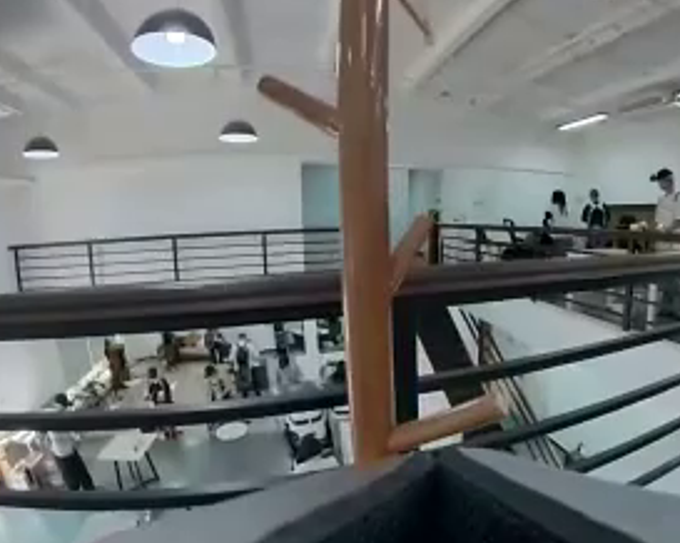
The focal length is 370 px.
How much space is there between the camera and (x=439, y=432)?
22.8 cm

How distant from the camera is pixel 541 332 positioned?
413.2 cm

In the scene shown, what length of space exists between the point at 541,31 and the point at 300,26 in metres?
3.222

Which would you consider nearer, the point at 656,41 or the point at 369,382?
the point at 369,382

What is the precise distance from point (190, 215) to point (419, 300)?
6.102m

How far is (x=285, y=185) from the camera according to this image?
6520 mm

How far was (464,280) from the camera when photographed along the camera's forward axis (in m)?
0.712

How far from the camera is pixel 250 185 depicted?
6.364 metres

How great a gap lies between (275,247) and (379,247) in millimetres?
6519

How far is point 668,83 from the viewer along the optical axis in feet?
13.124

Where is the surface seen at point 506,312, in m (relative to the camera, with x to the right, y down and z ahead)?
(2.312, 0.590, 4.899)

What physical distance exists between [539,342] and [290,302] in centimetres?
443.1

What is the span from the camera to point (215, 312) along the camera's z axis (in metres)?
0.652

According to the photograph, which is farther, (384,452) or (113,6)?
(113,6)

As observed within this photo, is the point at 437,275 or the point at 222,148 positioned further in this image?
the point at 222,148

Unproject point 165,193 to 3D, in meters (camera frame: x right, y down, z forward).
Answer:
(-2.825, -1.235, 5.987)

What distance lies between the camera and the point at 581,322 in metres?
3.419

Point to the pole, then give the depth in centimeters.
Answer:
[369,130], 21.8 centimeters
